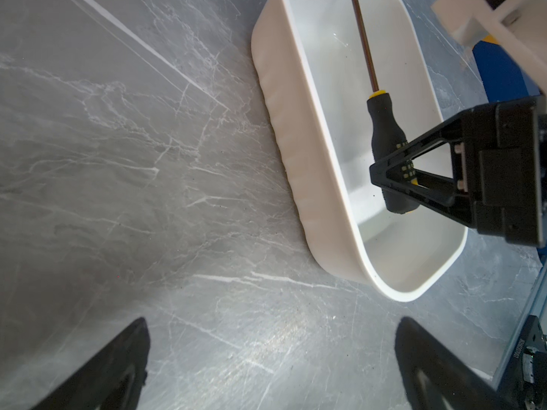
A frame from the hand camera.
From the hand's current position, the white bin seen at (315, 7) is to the right.
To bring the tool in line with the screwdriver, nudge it right.
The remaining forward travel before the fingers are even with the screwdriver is 140 mm.
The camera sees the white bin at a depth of 230 mm.
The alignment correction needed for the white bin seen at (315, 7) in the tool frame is 33 mm right and 121 mm up.
